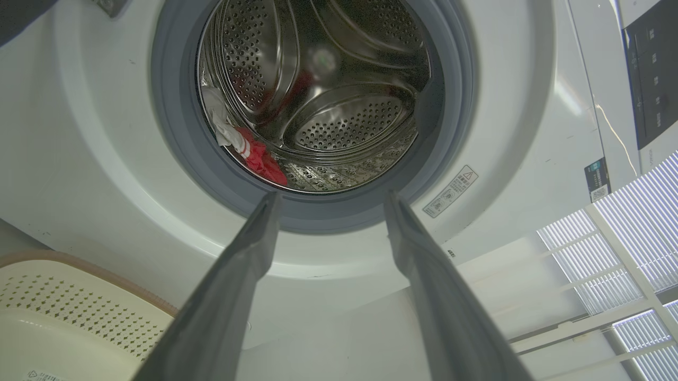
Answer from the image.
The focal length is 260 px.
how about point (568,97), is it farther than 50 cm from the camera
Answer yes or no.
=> No.
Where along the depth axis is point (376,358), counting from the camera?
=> I'd estimate 99.3 cm.
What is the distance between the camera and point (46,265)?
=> 30.6 cm from the camera.
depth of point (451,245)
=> Close to 37.0 cm.
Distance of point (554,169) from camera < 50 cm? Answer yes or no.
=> Yes.
